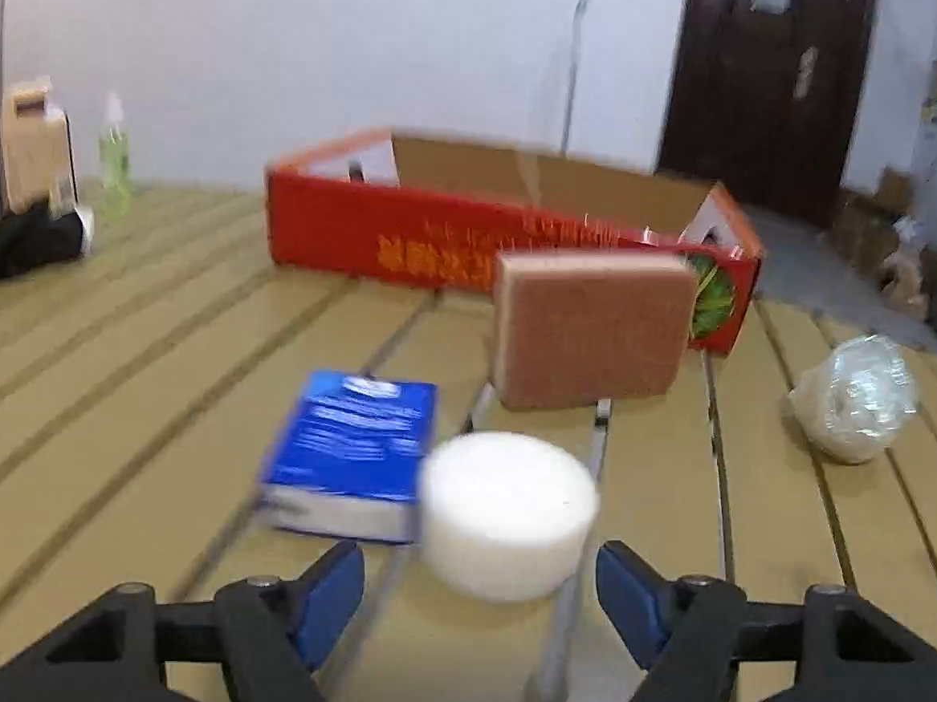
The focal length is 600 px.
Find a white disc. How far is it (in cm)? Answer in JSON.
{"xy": [507, 503], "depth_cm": 18.4}
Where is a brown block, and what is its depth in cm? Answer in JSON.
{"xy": [591, 326], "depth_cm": 27.8}
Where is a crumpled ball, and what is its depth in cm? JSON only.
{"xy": [852, 399], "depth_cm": 25.3}
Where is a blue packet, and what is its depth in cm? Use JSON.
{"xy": [354, 451], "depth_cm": 20.5}
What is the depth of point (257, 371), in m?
0.287
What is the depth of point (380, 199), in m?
0.361
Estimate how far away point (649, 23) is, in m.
1.238
